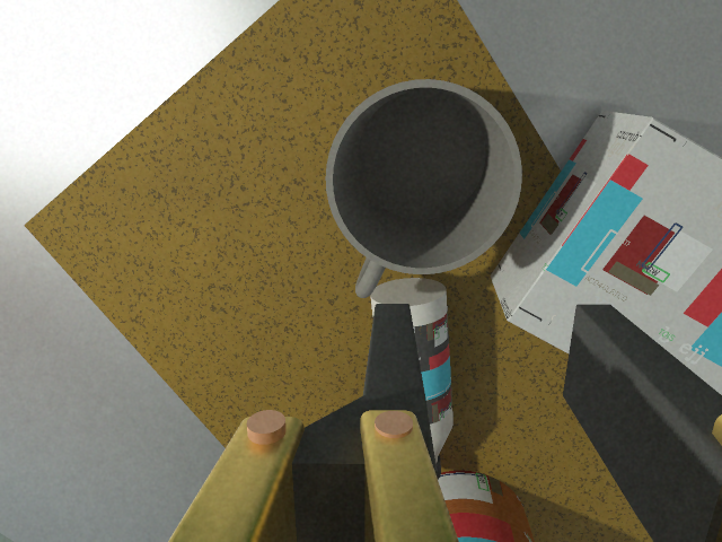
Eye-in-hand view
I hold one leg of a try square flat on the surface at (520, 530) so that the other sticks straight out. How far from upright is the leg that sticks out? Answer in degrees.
86
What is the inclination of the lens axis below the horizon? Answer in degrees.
69
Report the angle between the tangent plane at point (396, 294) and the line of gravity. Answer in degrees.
0
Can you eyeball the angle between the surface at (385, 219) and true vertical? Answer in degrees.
2
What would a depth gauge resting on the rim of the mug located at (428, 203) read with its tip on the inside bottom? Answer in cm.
9.7
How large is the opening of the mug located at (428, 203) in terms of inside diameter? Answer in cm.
9.1
